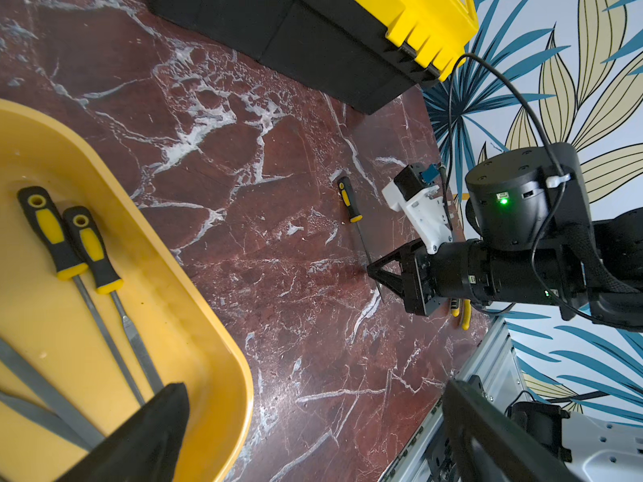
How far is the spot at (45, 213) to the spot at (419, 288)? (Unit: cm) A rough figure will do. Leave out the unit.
31

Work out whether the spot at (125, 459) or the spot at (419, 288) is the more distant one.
spot at (419, 288)

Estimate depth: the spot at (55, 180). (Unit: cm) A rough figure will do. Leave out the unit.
19

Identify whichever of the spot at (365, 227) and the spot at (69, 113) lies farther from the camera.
spot at (365, 227)

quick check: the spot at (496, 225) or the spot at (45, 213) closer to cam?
spot at (45, 213)

